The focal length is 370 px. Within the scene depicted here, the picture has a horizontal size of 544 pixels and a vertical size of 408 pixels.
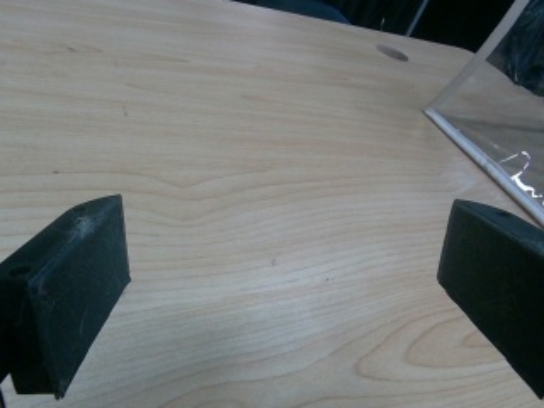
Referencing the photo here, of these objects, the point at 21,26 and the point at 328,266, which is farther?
the point at 21,26

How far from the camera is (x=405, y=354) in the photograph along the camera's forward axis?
17.4 centimetres

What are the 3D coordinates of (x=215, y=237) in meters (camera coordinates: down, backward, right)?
(0.017, -0.188, -0.029)

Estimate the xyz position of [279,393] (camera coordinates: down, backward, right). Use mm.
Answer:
(74, -143, 3)

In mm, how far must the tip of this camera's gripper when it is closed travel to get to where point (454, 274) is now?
48

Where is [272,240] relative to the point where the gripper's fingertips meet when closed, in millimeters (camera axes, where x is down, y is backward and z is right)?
(12, -86, -3)

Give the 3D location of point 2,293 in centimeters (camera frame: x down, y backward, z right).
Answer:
(1.5, -5.8, -4.4)

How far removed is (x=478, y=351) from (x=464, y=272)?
0.421ft

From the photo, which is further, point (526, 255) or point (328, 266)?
point (328, 266)

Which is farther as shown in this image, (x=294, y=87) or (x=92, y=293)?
(x=294, y=87)

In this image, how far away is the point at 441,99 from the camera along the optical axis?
0.382 meters

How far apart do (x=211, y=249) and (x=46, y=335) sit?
12.2 cm

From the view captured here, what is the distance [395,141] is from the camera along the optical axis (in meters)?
0.330

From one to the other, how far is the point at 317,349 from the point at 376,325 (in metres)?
0.037

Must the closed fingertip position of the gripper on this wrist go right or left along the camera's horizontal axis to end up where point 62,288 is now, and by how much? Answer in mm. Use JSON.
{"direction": "left", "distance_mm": 41}

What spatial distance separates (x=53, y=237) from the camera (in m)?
0.071

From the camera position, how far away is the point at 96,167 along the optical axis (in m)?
0.197

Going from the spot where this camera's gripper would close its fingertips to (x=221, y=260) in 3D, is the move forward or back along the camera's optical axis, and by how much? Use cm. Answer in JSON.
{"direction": "forward", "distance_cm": 6.5}

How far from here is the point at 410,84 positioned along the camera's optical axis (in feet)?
1.493

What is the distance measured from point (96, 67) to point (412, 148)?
268mm

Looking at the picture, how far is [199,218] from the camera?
19.5cm

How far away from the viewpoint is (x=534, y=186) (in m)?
0.342

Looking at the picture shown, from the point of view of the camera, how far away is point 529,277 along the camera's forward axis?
2.83 inches

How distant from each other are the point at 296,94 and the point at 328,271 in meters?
0.197

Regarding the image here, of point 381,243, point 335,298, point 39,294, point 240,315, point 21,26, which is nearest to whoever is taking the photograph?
point 39,294

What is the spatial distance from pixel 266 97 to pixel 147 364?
0.239 meters

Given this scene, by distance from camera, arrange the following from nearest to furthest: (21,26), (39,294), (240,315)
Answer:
1. (39,294)
2. (240,315)
3. (21,26)
